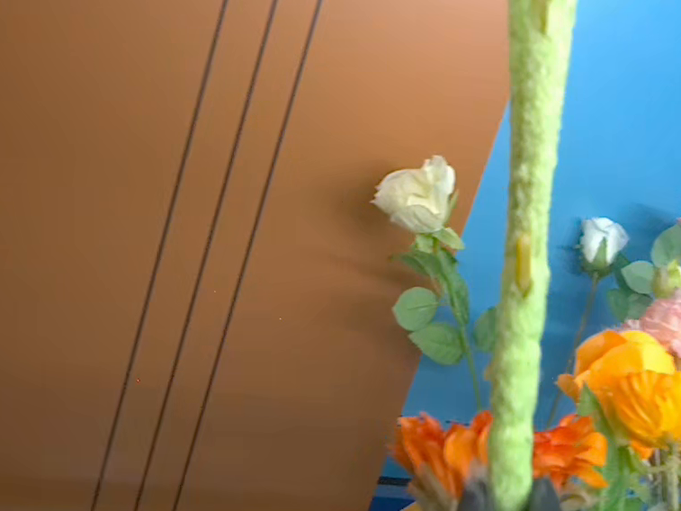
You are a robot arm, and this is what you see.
Which one is more distant from the lens: the spot at column 231, row 306 or the spot at column 85, row 13? Reply in plain English.
The spot at column 231, row 306 sits farther back.

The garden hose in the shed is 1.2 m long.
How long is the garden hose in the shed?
1.2 m

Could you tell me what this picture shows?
A fuzzy light green stem stands in front of white, orange, yellow and pink flowers, with a brown and blue background behind them.

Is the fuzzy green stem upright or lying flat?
It is upright.

Any idea how far the fuzzy stem at pixel column 533, row 200 is from the spot at column 245, row 13? Roughly is fine. Reply in plain English.
About 52 centimetres.

I need to know if the fuzzy stem at pixel column 533, row 200 is closer than 12 centimetres to the camera. (Y/N)
Y

How far from the spot at column 231, row 306 is the spot at column 85, row 13? Roughly is fine. Reply in plain English.
It's about 28 centimetres.

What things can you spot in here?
Flowers, green leaves, a fuzzy green stem, a brown and blue background, three dark lines

